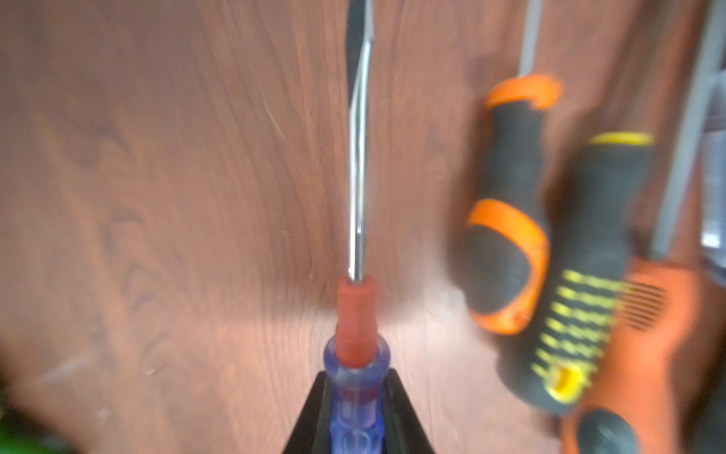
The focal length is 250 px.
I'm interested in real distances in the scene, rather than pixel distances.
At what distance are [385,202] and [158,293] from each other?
12.0 centimetres

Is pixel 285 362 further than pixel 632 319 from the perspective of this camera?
Yes

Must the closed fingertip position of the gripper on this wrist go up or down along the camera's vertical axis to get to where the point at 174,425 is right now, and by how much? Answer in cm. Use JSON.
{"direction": "down", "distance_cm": 5.9}

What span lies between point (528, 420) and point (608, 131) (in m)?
0.131

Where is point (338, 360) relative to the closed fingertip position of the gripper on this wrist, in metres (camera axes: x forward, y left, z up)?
(-0.012, 0.007, 0.010)

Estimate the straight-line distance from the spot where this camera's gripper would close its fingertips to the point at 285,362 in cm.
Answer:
5.5

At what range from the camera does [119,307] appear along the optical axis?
131mm

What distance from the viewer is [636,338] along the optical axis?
9.6 centimetres

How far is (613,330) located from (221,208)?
0.167m

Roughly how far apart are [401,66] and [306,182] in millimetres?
55

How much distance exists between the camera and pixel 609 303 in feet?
0.286

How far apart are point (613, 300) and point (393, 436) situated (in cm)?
8.7

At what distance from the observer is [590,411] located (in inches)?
4.17

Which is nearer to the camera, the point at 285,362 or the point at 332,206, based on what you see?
the point at 332,206

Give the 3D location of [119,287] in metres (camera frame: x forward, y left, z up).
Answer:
(0.128, 0.121, -0.028)

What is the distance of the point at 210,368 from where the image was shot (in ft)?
0.449

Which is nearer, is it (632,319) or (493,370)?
(632,319)

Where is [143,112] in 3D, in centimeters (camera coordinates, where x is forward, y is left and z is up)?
(10.4, 8.8, 4.5)

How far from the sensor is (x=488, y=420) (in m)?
0.132

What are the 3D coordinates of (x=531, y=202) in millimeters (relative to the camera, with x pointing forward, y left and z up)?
(86, -58, 8)

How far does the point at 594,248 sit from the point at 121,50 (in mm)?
187

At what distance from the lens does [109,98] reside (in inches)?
4.08

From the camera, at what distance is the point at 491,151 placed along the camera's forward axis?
89 millimetres

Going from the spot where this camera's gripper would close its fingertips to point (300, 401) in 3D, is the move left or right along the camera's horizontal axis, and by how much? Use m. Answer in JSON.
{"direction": "left", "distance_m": 0.032}

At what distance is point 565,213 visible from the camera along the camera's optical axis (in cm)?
9.2
